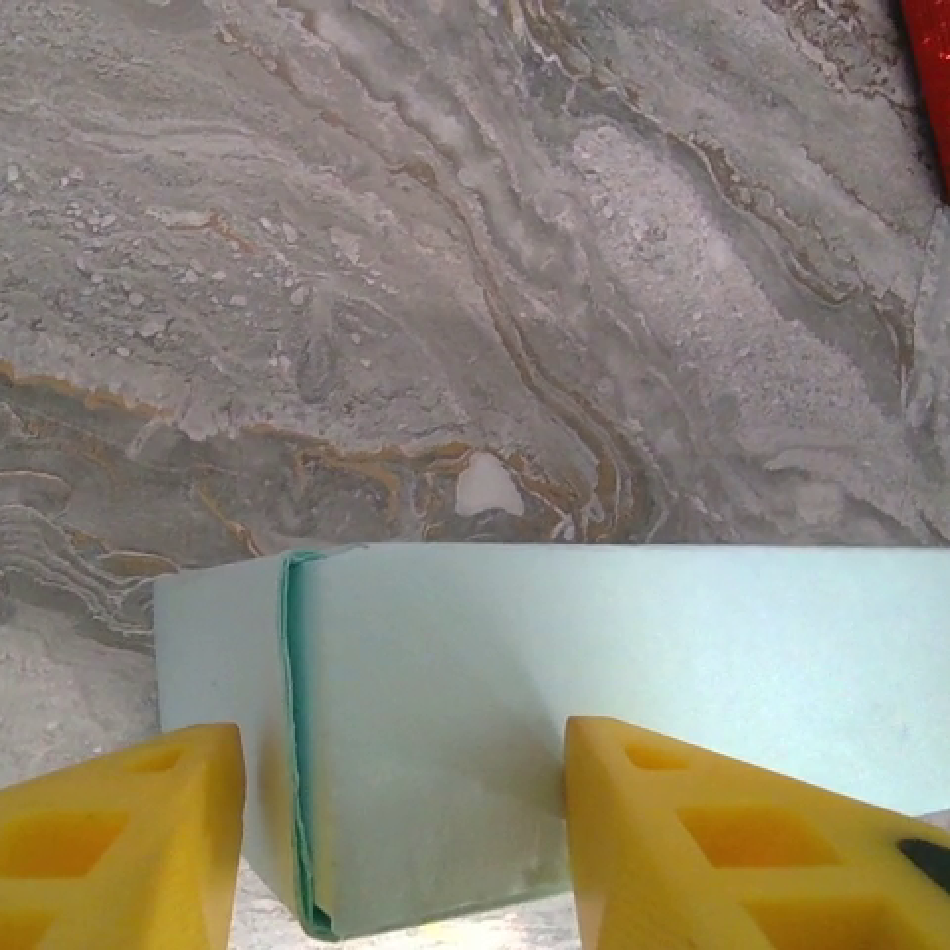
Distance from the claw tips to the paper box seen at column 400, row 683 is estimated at 1.1 centimetres.
